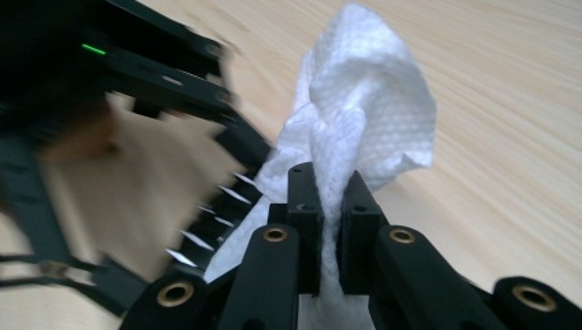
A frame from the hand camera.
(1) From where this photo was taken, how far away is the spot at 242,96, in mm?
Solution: about 219mm
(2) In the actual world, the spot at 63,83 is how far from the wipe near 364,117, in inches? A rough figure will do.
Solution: about 4in
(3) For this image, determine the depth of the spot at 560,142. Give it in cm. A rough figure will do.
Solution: about 19cm
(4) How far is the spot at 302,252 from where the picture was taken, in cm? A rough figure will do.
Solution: about 7cm
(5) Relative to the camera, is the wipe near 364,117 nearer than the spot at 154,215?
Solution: yep
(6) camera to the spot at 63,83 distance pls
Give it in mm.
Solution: about 103mm
